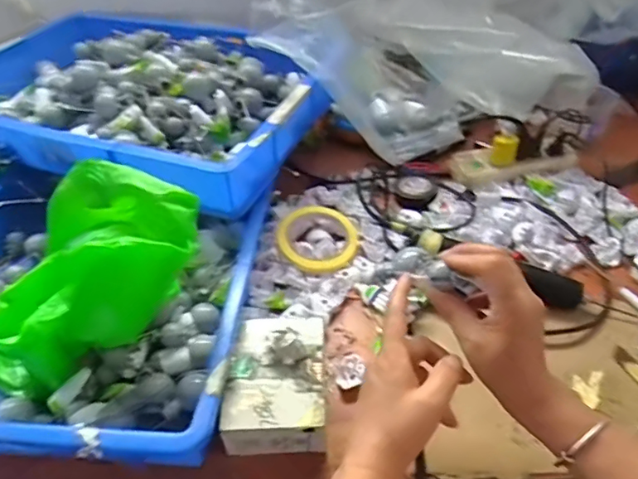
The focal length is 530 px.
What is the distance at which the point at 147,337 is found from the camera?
55.0 cm

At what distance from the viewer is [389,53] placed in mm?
855

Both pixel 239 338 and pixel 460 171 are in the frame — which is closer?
pixel 239 338

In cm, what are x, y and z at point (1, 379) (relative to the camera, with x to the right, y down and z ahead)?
(-32.7, 14.5, 54.4)

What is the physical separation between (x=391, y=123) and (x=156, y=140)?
35.1 centimetres

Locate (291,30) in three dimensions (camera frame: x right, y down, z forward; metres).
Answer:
(-0.039, -0.293, 0.741)

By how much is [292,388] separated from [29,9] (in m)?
0.90

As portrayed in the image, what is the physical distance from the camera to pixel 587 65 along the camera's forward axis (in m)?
0.71

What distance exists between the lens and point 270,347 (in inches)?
20.02

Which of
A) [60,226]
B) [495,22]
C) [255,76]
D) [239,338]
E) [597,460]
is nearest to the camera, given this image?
[597,460]

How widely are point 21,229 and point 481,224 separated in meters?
0.61

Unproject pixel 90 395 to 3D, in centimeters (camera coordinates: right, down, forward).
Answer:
(-23.0, 15.7, 53.2)

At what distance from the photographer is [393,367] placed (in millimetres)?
395

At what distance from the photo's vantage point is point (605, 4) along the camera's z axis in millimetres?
743

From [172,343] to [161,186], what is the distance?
165mm

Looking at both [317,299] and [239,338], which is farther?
[317,299]

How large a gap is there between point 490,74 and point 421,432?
0.54 meters

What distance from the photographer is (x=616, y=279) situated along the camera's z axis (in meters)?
0.62

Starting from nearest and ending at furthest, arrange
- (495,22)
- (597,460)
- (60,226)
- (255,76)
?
(597,460) → (60,226) → (255,76) → (495,22)

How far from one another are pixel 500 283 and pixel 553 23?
0.73 metres

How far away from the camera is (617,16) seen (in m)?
0.74

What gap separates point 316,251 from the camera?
0.66 m

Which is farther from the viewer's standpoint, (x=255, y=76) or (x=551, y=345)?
(x=255, y=76)
